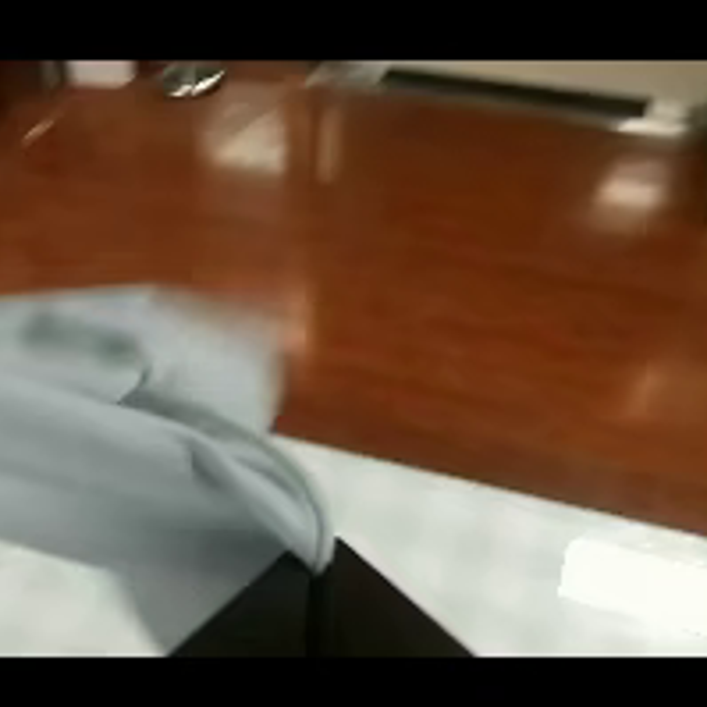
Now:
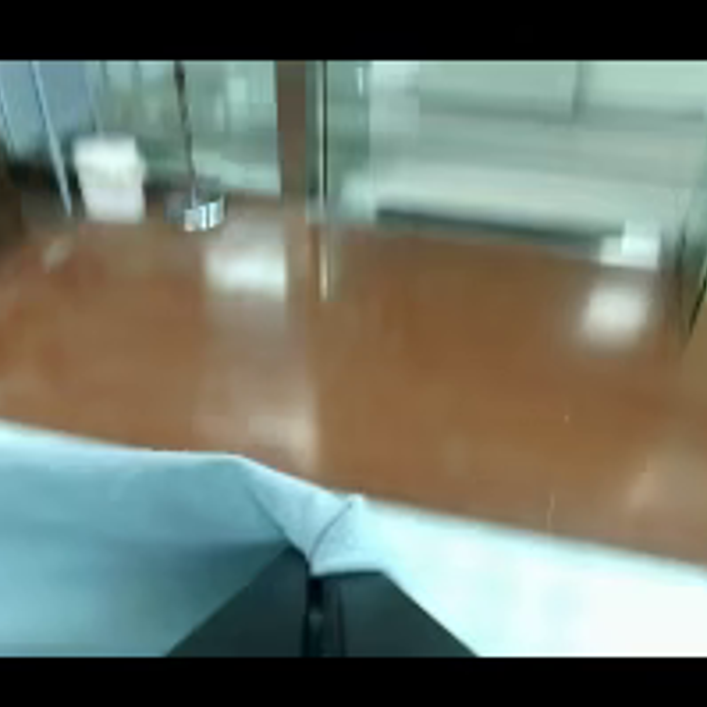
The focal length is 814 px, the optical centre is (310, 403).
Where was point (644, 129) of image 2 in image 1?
out of view
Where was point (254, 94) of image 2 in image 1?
out of view
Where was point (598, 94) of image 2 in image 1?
out of view
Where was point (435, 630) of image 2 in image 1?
on the gripper
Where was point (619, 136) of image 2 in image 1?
out of view
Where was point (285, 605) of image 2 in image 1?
on the gripper
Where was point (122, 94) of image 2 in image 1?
out of view
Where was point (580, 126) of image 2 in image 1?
out of view
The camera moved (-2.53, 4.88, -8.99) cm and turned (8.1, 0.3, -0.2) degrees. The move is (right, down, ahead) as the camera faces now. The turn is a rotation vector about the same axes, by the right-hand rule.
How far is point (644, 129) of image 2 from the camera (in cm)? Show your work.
Match in image 1: out of view, so can't triangulate
Depth ~ 129.9 cm
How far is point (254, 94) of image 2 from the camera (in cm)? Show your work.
Match in image 1: out of view, so can't triangulate
Depth ~ 145.2 cm
